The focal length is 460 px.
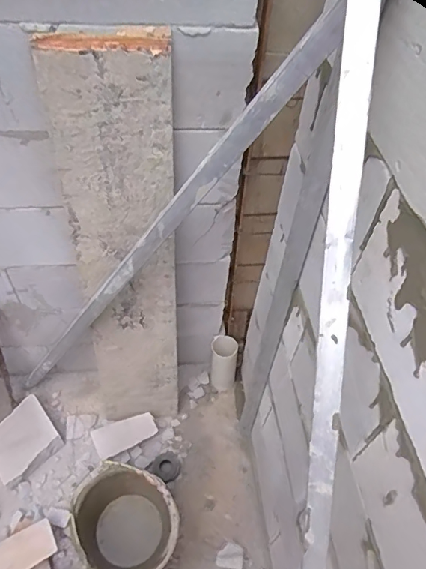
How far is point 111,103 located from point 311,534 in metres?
0.76

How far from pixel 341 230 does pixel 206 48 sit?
1.550ft

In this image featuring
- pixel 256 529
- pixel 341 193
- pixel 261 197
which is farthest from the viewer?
pixel 256 529

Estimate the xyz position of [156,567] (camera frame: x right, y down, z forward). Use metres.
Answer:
(-0.141, 0.712, 1.152)

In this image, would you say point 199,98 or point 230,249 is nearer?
point 199,98

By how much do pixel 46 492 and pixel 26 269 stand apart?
0.69 meters

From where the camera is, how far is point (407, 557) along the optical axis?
24.09 inches

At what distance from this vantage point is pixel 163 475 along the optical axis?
1.43 m

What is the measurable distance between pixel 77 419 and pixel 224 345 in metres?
0.55

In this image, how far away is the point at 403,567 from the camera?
612mm

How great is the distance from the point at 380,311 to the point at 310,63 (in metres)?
0.34

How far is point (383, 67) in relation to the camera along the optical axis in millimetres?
569

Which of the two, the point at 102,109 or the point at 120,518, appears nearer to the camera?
the point at 102,109

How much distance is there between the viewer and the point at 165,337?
4.295 ft

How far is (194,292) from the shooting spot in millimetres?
1318

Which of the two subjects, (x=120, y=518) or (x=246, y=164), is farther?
(x=120, y=518)

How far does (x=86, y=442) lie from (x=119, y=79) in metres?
1.13

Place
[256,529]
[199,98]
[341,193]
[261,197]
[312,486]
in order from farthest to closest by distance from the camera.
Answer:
[256,529] → [261,197] → [199,98] → [312,486] → [341,193]

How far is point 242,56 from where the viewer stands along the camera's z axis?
806mm

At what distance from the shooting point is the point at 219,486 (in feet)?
4.69

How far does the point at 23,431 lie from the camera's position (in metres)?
1.42

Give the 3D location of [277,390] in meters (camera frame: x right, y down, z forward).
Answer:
(0.167, 0.273, 1.179)

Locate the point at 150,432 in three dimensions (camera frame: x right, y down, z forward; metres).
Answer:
(-0.201, 0.472, 1.464)
